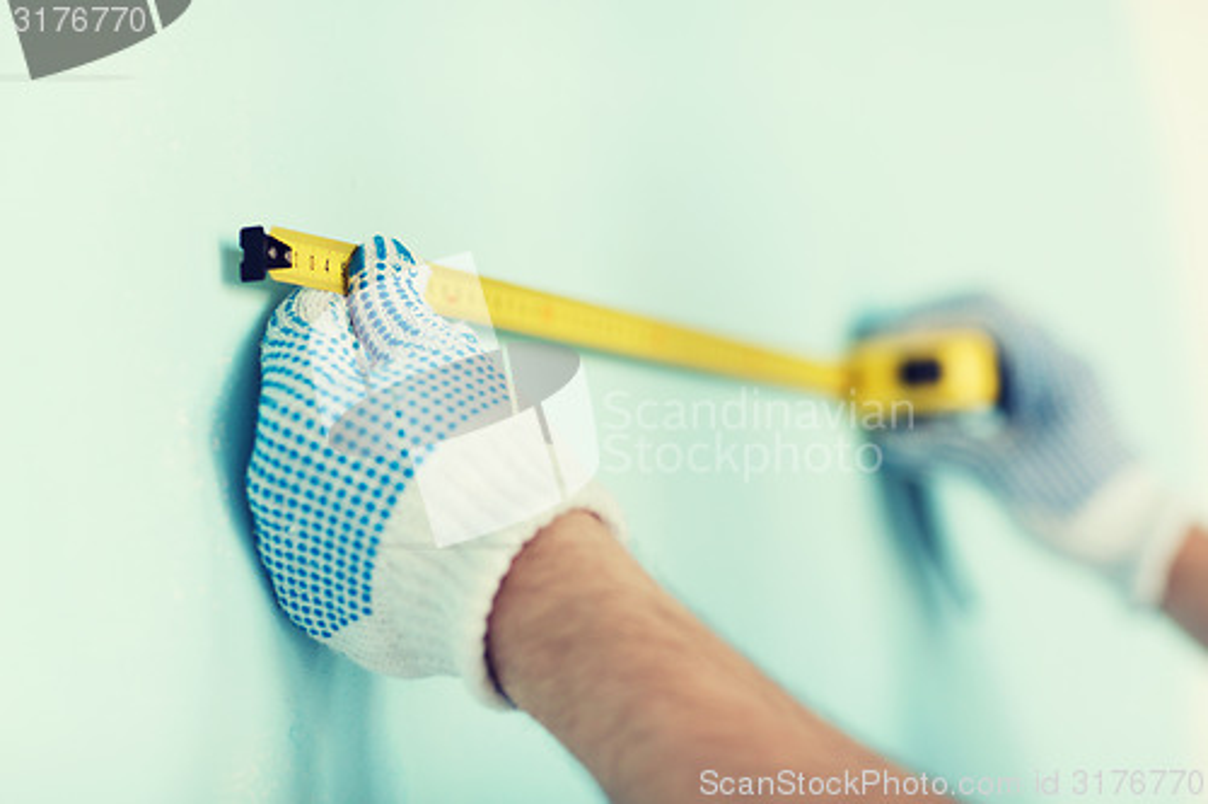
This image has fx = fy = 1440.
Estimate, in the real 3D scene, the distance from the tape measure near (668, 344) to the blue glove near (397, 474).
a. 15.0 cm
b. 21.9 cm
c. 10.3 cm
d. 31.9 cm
b.

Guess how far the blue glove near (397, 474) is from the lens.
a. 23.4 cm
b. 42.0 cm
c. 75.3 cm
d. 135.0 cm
b.

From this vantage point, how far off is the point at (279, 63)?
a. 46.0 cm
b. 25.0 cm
a.

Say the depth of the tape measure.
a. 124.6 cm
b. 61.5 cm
b.

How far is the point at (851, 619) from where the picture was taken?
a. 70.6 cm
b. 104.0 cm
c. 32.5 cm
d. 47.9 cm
a.

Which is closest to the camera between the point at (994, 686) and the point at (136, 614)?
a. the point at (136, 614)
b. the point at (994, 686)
a.

